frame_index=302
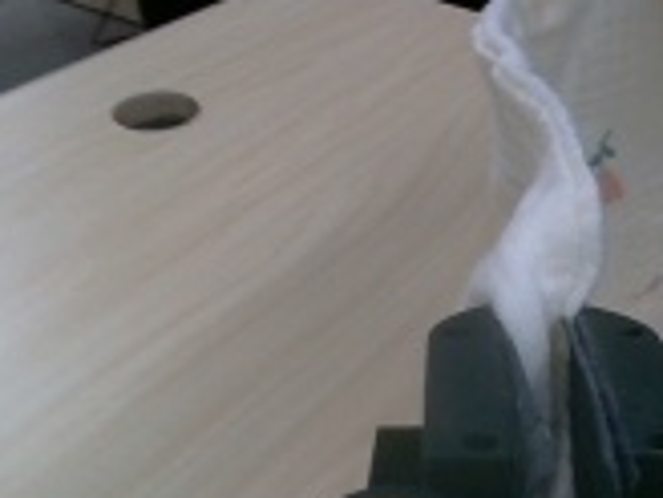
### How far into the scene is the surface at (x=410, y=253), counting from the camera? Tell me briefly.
Somewhere near 16.7 in.

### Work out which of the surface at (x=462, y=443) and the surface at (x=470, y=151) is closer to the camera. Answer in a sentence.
I'd say the surface at (x=462, y=443).

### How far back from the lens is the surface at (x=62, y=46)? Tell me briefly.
About 78.0 in from the camera.

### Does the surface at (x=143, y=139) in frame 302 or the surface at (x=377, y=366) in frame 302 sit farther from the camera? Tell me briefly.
the surface at (x=143, y=139) in frame 302

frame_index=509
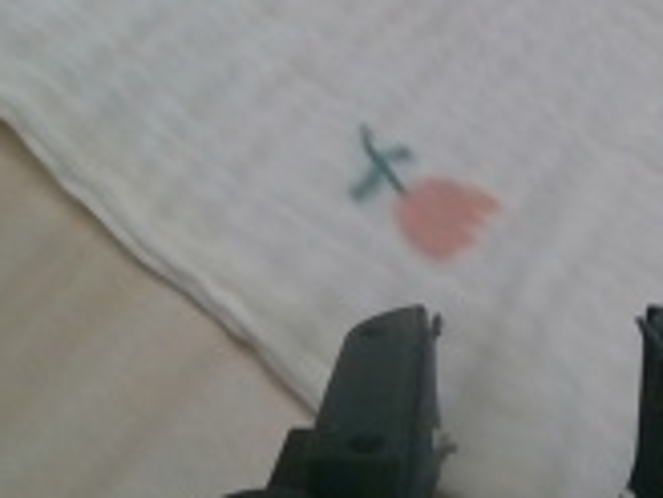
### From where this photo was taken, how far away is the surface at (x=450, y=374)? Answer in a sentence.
It's roughly 5.4 in from the lens.

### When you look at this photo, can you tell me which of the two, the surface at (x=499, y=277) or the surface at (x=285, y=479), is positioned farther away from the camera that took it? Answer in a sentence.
The surface at (x=499, y=277) is the farther one.

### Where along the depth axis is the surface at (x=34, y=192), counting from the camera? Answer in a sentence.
Its depth is about 5.9 in.

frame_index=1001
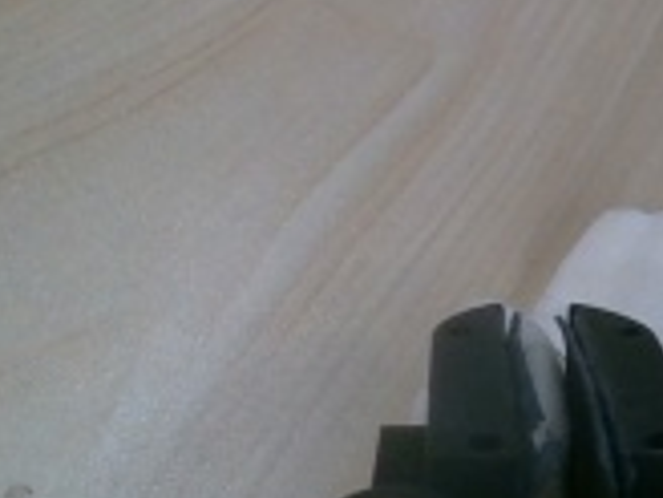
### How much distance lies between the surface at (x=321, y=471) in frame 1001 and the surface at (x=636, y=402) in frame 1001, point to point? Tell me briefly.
About 2.1 in apart.

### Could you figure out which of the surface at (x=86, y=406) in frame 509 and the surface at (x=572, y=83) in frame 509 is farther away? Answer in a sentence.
The surface at (x=572, y=83) in frame 509, it's more distant.

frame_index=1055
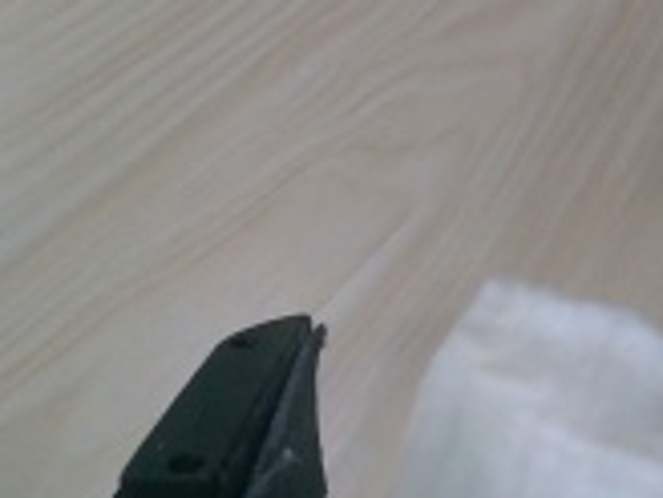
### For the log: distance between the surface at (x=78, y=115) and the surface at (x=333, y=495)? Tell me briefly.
Approximately 4.6 in.

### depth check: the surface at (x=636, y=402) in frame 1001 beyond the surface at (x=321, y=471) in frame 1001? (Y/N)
N

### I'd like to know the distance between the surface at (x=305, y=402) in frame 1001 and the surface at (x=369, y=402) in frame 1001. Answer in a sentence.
That's roughly 0.4 in.

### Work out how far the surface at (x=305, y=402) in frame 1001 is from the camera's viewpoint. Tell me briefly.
Roughly 4.9 in from the viewpoint.

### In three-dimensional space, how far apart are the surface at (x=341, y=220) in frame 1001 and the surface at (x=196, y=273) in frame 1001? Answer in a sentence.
It's about 1.0 in.

